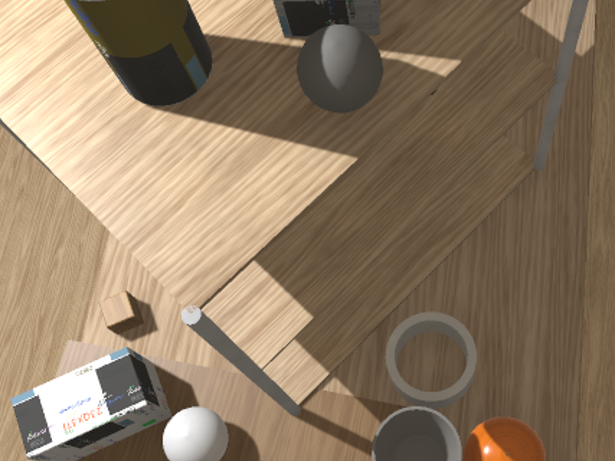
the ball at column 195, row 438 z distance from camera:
79.6 cm
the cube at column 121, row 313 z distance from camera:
89.6 cm
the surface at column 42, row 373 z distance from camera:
175.4 cm
